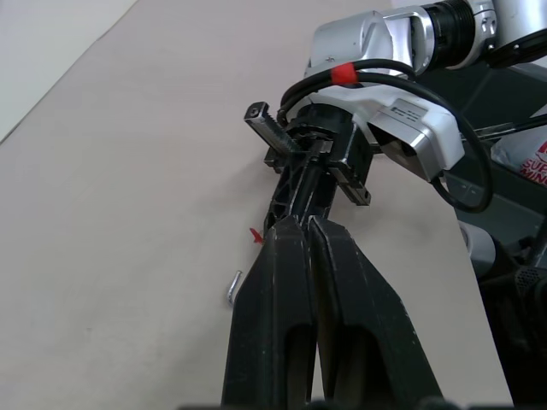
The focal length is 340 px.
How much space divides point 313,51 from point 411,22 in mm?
84

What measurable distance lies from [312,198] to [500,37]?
22.6 centimetres

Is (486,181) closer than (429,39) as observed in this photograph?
Yes

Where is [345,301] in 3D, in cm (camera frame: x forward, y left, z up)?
(6.4, -1.4, -1.8)

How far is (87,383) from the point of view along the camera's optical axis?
6.82 inches

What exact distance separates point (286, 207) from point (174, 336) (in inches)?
3.89

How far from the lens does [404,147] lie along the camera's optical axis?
0.180m

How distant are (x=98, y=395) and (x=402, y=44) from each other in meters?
0.295

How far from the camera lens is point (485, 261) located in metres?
0.402

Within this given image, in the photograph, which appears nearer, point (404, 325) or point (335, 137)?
point (404, 325)

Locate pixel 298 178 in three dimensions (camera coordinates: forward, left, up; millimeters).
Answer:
(203, -15, 17)

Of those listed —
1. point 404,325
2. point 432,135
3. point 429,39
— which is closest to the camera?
point 404,325

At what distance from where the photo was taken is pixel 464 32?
26.8 cm

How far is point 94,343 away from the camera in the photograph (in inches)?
7.31

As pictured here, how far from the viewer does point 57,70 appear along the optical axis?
0.330m

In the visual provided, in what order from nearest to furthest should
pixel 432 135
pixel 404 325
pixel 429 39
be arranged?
1. pixel 404 325
2. pixel 432 135
3. pixel 429 39

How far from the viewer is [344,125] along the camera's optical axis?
200mm

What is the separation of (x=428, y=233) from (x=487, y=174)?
88 mm

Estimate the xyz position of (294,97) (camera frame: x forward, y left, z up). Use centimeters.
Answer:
(21.4, -1.3, 6.9)

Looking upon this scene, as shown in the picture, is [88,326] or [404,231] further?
[404,231]

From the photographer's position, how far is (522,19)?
0.264 meters

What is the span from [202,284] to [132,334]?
49mm

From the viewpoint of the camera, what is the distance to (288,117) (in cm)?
23.2
